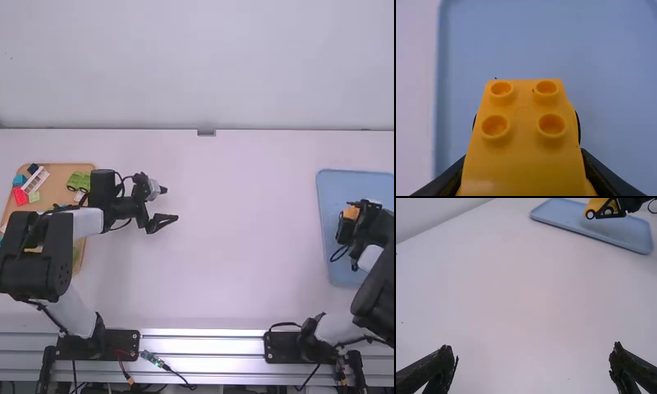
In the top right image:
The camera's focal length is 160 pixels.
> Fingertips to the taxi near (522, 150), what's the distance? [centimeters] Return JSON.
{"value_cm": 4.1}
